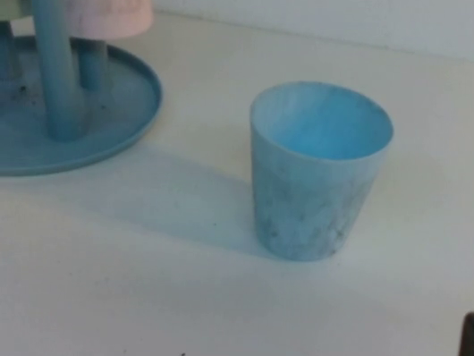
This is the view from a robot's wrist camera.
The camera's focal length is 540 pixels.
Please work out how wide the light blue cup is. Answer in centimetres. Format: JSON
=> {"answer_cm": 6.9}
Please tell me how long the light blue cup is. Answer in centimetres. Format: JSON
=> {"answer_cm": 10.7}
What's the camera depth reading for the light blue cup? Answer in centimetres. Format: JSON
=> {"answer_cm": 27.4}
